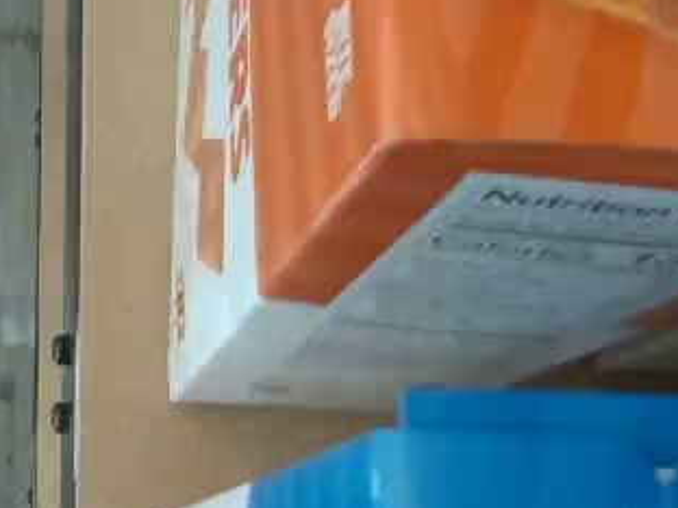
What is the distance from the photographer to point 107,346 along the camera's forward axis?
13.17 inches

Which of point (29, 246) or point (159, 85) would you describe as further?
point (29, 246)

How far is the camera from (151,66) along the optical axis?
35.6 centimetres

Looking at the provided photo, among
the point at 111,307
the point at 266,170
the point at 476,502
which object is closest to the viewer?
the point at 476,502

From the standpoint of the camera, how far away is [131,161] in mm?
349

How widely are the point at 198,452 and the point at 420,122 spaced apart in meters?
0.208

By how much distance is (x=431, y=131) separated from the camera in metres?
0.139

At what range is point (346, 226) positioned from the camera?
0.170 metres

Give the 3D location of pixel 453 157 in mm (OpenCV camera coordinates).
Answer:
(12, -11, 144)

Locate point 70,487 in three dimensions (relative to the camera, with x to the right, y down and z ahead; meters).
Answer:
(-0.070, 0.061, 0.337)

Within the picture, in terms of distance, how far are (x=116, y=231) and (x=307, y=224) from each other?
17.4cm

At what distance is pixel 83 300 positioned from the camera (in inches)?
13.28

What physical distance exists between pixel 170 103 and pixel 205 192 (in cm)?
8.7

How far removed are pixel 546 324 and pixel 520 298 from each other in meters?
0.022

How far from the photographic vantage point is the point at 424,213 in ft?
0.534

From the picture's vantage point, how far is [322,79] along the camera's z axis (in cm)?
17.0

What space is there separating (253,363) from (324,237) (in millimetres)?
99

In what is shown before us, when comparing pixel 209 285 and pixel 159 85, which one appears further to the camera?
pixel 159 85

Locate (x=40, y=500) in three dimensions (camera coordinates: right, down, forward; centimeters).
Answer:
(-22.0, 18.1, 95.0)

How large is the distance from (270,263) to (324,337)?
0.041m

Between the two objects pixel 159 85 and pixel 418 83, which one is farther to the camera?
pixel 159 85

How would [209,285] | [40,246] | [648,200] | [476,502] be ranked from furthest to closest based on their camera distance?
[40,246]
[209,285]
[648,200]
[476,502]

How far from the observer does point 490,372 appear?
10.73 inches
